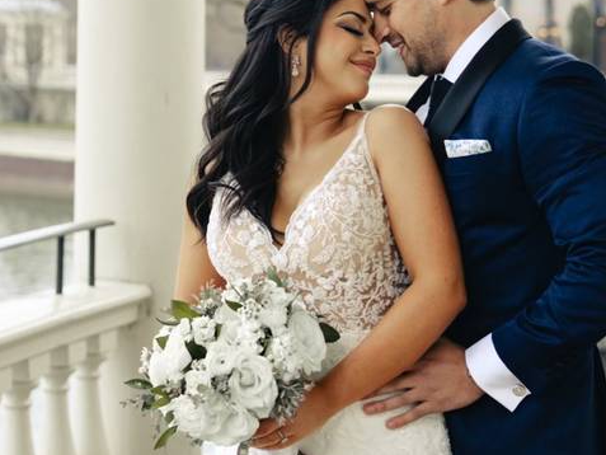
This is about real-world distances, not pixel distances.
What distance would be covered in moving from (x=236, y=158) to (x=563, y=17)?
115ft

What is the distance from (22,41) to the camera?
175ft

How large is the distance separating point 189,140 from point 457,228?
2.75 meters

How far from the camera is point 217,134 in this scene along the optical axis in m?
2.77

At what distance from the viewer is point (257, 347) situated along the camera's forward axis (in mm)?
2424

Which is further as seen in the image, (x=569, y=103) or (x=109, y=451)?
(x=109, y=451)

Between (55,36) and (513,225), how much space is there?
2152 inches

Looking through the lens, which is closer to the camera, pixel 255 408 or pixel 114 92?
pixel 255 408

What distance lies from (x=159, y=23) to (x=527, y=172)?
280cm

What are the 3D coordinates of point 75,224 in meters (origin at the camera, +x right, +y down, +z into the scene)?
(-0.81, -0.01, 4.98)

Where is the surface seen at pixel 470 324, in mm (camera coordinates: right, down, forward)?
(315, 183, 2705)

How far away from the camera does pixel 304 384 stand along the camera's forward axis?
8.27ft

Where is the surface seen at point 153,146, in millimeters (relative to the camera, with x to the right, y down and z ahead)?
(-551, -297, 5156)

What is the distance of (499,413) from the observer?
8.79ft

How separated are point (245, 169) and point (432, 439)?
24.4 inches

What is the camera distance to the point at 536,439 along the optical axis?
268 centimetres

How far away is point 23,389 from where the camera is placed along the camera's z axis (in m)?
4.51

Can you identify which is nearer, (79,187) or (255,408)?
(255,408)

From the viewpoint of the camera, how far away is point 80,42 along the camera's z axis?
203 inches

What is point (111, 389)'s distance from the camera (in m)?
5.22

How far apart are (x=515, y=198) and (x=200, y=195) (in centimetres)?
62
